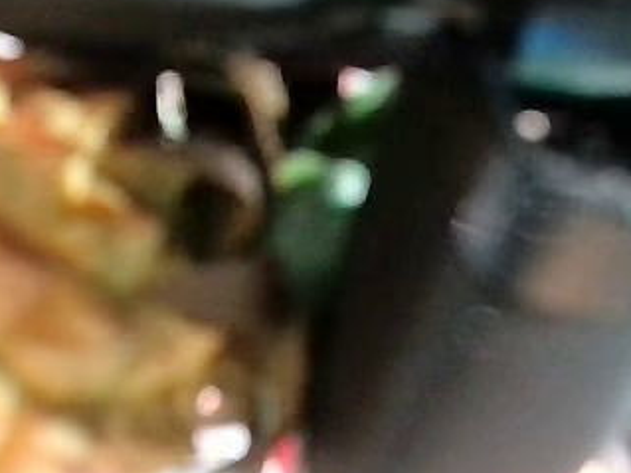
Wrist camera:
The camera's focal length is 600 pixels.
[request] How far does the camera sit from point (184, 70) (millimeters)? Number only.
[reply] 74
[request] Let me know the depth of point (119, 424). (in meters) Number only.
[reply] 0.07
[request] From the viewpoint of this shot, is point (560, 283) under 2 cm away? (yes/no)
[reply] No
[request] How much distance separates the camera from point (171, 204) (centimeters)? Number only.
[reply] 7
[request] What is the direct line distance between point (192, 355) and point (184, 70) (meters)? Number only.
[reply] 0.04
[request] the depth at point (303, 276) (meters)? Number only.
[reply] 0.08
